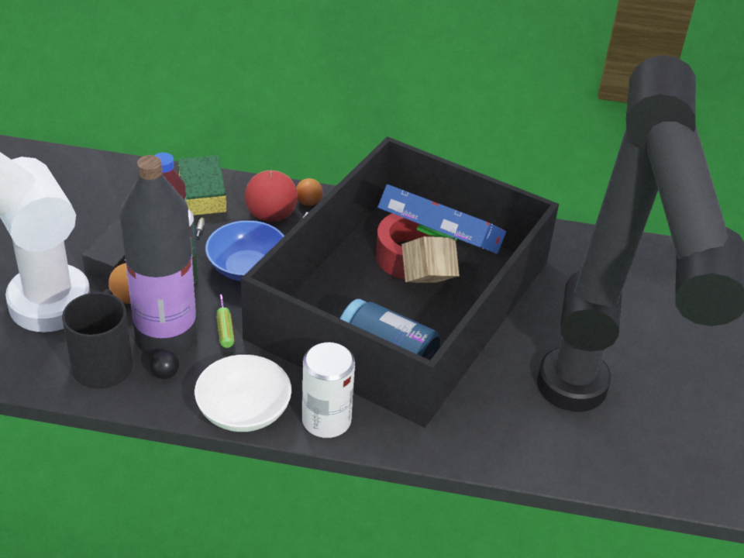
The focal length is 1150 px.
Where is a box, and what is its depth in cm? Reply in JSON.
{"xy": [442, 218], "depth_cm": 162.5}
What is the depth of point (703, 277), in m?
1.199
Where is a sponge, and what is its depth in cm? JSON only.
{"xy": [203, 184], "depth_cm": 184.1}
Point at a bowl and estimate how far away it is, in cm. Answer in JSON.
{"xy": [242, 392], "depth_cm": 157.3}
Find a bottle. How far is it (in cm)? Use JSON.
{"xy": [159, 262], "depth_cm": 149.4}
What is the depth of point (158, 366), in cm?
156.2
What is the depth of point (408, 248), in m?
1.690
